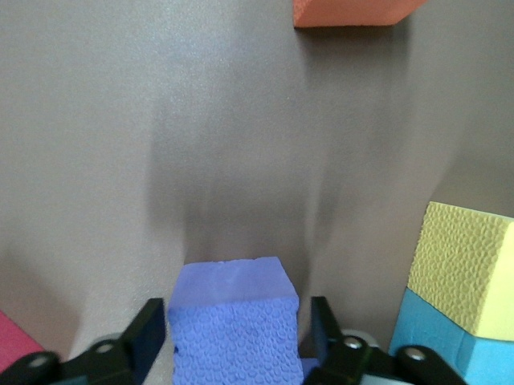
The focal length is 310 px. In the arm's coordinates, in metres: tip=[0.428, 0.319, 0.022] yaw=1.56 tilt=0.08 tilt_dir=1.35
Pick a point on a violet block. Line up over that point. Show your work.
Violet block: pixel (233, 330)
Where the gripper would land: (238, 306)
Error right in the image ≈ -0.003 m
Error up in the image ≈ 0.006 m (measured parallel to the ground, though from here the point appears below the landing spot)
Image right, in the arm's axes = (cos(yaw), sin(yaw)) = (cos(1.56), sin(1.56)) = (0.011, 1.000)
Image up, in the arm's axes = (-sin(yaw), cos(yaw)) = (-1.000, 0.011)
Move = error right · image right + error up · image up = -0.003 · (0.011, 1.000) + 0.006 · (-1.000, 0.011) = (-0.006, -0.003) m
New position = tip + move = (0.428, 0.319) + (-0.006, -0.003) = (0.422, 0.316) m
Length of the move = √((-0.006)² + (-0.003)²) = 0.007 m
Already lined up (within 0.02 m)? 0.007 < 0.02, so yes
